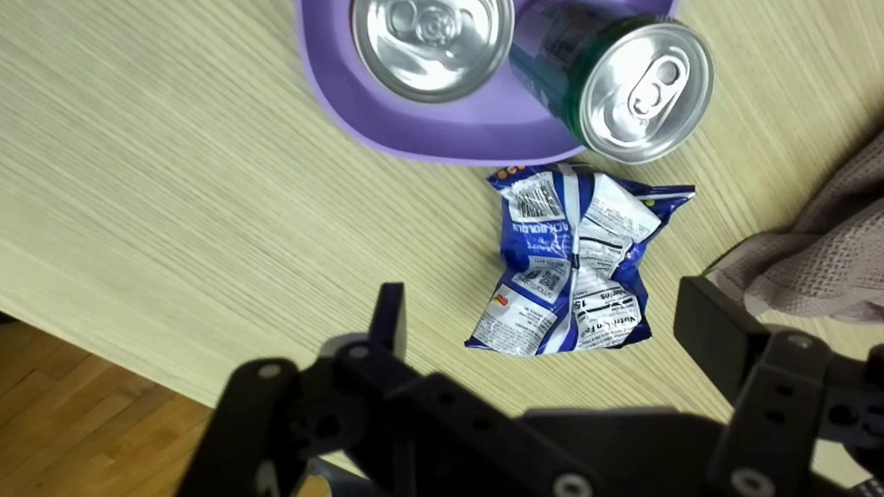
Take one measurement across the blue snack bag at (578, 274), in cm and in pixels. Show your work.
Physical size ≈ 10.8 cm
Endpoints: (568, 350), (592, 175)
Size in the image = √((592 - 568)² + (350 - 175)²) = 177 px
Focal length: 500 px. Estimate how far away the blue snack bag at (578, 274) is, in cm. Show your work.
Depth = focal length × physical size / size in the image = 500 × 10.8 / 177 = 30.5 cm
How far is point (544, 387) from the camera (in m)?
0.445
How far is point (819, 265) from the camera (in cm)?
33.1
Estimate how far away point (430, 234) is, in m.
0.343
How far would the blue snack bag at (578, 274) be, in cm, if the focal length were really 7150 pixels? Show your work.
Depth = focal length × physical size / size in the image = 7150 × 10.8 / 177 = 436.3 cm
